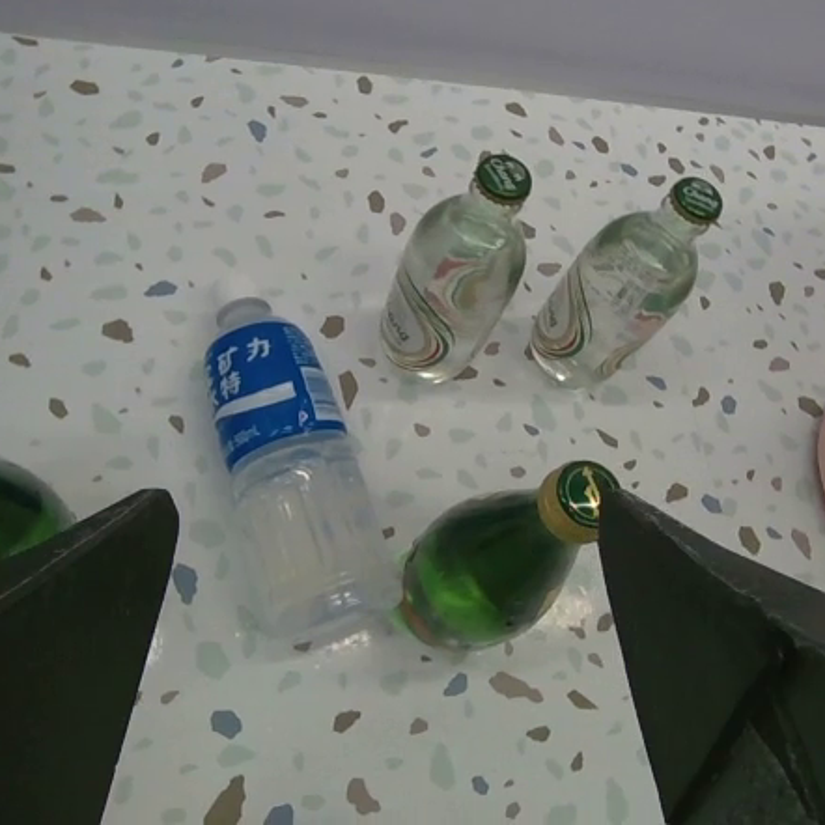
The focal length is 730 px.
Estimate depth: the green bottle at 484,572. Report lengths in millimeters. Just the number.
303

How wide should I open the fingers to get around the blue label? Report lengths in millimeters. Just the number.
60

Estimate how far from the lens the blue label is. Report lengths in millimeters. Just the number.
378

